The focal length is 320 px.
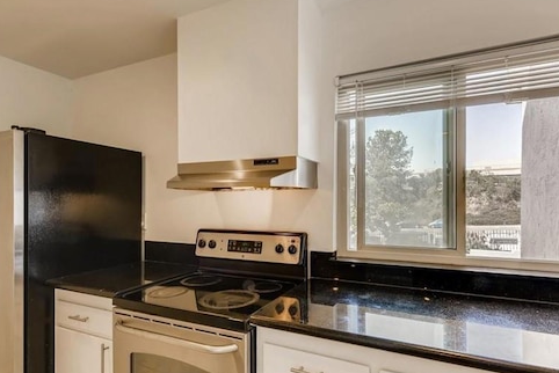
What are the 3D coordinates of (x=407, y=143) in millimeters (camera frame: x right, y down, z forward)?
(684, -227, 1692)

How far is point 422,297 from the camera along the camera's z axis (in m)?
1.40

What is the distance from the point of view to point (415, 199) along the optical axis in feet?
5.40

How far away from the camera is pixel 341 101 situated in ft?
5.90

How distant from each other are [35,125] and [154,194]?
43.2 inches

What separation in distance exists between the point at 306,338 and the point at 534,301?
996mm

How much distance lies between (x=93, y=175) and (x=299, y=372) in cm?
169

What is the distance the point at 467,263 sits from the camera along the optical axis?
1.48 m

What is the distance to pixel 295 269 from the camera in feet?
5.76

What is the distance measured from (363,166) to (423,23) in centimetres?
76

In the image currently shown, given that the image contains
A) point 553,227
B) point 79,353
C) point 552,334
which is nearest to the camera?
point 552,334

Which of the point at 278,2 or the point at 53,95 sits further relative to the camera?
the point at 53,95

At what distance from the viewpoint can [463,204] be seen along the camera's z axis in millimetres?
1523

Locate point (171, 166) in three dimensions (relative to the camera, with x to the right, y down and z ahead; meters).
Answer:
(-0.77, -0.14, 2.35)

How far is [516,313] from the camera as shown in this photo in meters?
1.18

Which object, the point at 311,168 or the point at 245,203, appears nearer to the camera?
the point at 311,168

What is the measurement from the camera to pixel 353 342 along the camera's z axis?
1001 mm

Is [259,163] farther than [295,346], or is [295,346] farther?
[259,163]

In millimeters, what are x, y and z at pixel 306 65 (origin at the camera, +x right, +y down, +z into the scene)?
(140, -603, 1640)

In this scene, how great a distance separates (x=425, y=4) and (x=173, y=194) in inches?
74.4

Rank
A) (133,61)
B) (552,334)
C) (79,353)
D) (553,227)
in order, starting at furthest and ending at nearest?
(133,61) → (79,353) → (553,227) → (552,334)

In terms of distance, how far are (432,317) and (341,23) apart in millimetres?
1547

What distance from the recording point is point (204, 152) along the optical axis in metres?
1.73
